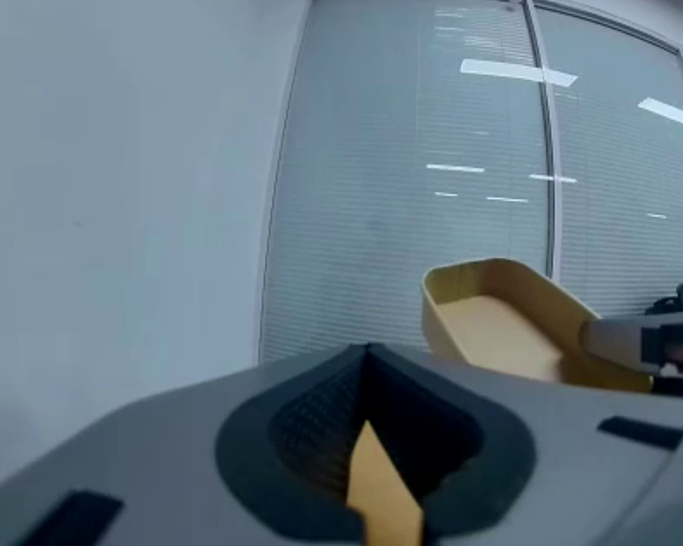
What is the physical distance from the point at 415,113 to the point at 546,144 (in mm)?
508

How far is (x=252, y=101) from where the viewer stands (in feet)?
2.769

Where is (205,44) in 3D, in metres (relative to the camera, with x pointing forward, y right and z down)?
(0.624, -0.485, -0.744)

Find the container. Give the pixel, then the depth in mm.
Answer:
(513, 321), 200 mm

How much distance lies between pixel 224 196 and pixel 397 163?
638 mm

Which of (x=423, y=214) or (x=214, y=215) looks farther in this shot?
(x=214, y=215)

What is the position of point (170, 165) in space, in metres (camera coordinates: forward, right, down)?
(0.672, -0.522, -0.302)

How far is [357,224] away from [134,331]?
75.7 cm

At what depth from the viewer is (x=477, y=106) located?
73.6cm

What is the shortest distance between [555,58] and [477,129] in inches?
20.99

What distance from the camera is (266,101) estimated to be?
2.740 feet

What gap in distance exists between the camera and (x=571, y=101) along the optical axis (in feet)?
2.124

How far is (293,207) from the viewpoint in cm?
89.7

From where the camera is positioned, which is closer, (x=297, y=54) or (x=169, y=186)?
(x=169, y=186)

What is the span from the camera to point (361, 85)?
31.50 inches

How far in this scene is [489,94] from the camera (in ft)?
2.361

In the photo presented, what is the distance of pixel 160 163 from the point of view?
635 millimetres
